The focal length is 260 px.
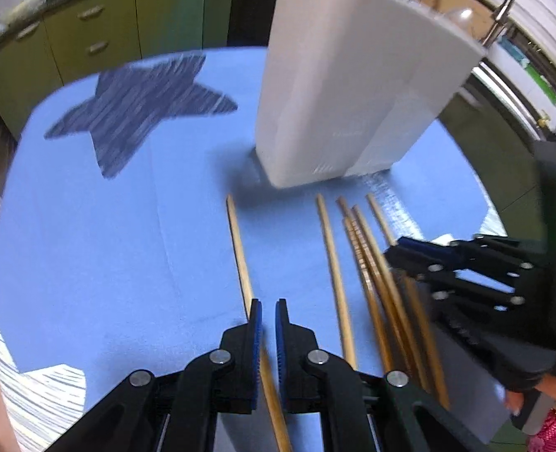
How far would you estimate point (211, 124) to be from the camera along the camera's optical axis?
0.723 feet

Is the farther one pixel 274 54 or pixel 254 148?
pixel 254 148

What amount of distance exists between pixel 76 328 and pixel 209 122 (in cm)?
20.6

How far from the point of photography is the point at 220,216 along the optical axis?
18.0cm

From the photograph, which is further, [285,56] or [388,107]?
[388,107]

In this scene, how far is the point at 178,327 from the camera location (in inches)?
5.50

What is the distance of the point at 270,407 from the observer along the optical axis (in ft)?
0.412

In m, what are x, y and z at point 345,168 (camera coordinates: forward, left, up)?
(0.203, -0.056, 0.048)

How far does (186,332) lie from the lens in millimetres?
140

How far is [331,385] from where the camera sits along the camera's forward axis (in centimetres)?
6.4

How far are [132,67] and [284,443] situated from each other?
0.427 metres

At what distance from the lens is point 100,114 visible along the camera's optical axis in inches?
8.16

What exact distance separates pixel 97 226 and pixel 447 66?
10.50 inches

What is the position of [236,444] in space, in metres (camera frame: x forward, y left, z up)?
(0.111, 0.024, -0.133)

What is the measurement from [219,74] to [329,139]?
196mm

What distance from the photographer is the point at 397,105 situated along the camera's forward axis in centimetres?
14.2

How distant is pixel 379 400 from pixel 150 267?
0.151 m

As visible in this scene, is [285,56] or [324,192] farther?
[324,192]

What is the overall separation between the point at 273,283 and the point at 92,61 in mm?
1511

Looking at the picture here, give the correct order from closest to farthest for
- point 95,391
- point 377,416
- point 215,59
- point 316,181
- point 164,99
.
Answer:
point 377,416 → point 95,391 → point 316,181 → point 164,99 → point 215,59

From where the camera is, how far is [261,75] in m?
0.276

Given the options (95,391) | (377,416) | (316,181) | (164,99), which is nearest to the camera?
(377,416)

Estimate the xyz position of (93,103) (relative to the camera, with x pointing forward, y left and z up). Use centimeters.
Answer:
(21.4, 21.1, 14.9)
